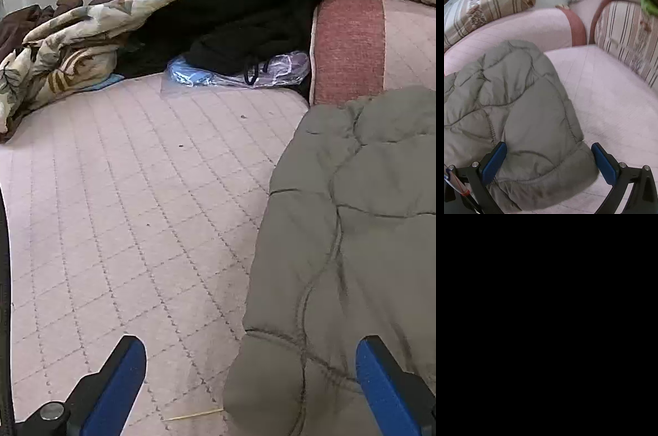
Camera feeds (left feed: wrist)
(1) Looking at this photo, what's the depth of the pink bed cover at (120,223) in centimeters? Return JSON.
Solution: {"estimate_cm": 32.0}
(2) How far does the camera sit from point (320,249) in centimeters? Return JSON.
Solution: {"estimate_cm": 16.8}
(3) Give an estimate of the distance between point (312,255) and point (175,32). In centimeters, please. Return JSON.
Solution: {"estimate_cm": 57.0}
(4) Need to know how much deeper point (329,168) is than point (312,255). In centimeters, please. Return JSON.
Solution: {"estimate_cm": 5.5}
